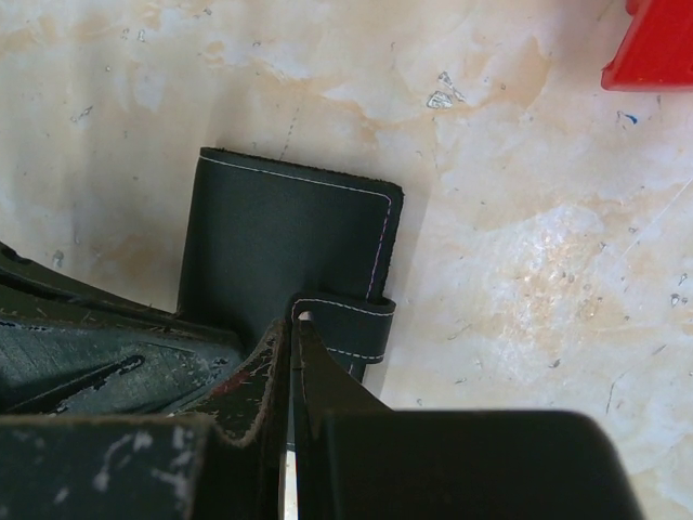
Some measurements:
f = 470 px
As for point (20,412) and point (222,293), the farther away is point (222,293).
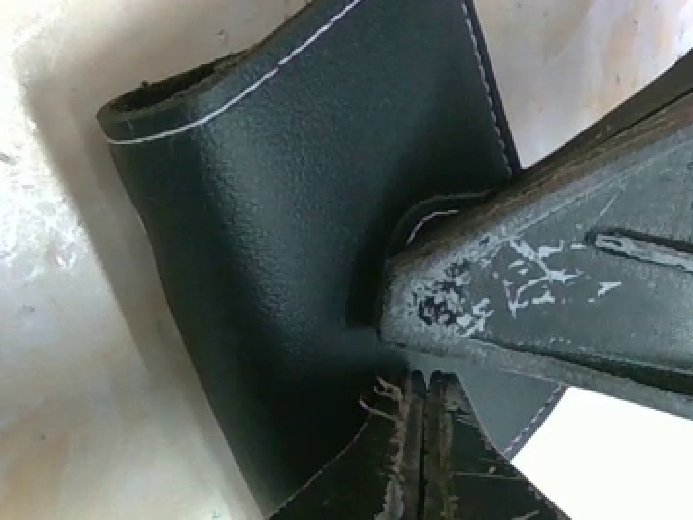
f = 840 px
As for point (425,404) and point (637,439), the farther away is point (637,439).
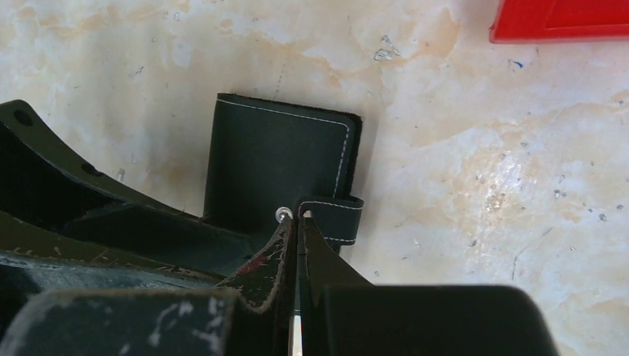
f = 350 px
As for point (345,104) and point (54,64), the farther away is point (54,64).
